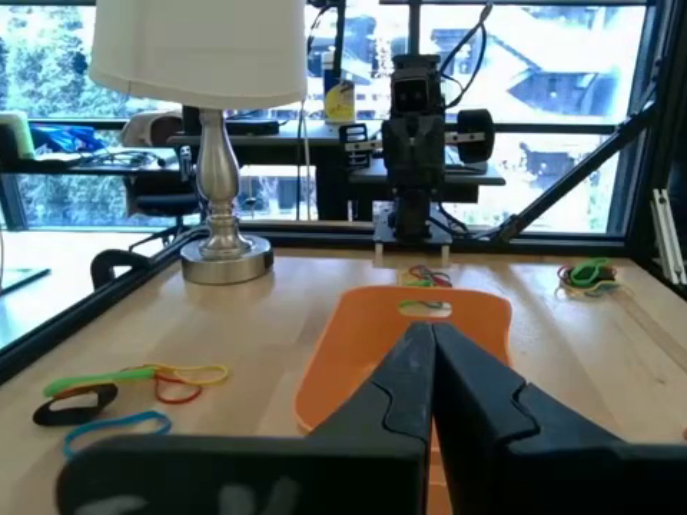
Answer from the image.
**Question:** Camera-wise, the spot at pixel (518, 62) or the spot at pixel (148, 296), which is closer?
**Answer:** The spot at pixel (148, 296)

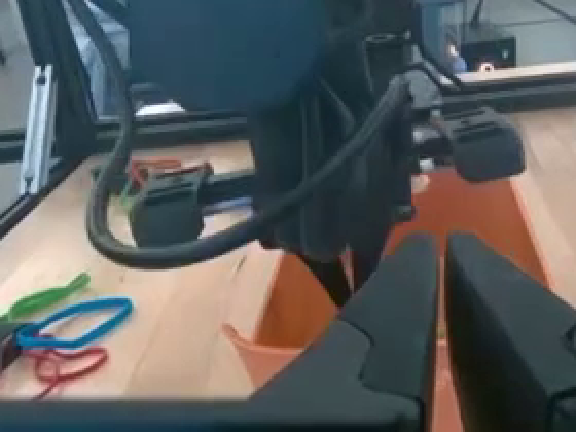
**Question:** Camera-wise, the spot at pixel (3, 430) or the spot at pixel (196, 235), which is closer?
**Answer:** The spot at pixel (3, 430)

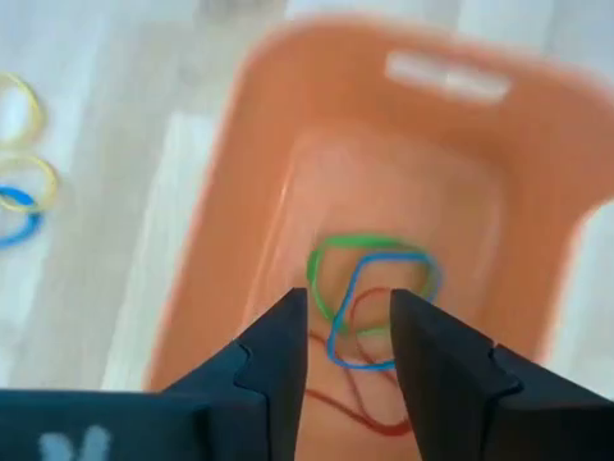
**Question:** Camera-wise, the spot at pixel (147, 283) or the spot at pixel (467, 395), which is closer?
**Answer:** The spot at pixel (467, 395)

